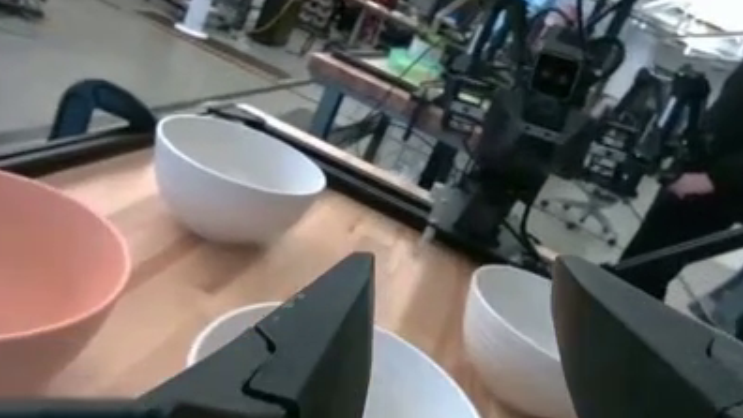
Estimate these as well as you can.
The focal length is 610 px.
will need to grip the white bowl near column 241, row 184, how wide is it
0.129 meters.
